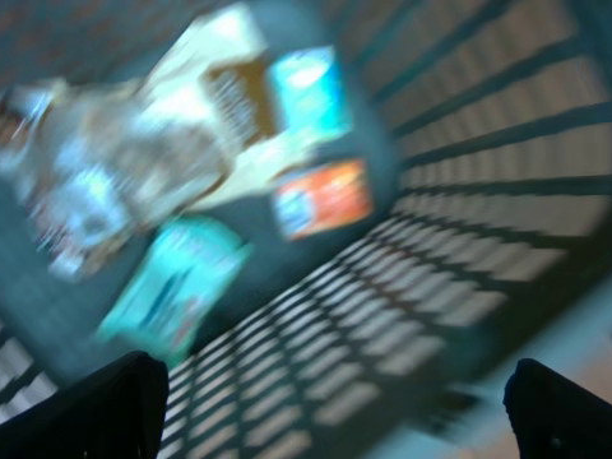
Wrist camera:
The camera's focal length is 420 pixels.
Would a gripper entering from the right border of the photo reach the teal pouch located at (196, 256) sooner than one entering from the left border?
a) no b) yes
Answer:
a)
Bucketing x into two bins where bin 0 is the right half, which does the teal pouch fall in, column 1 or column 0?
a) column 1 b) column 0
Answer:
a)
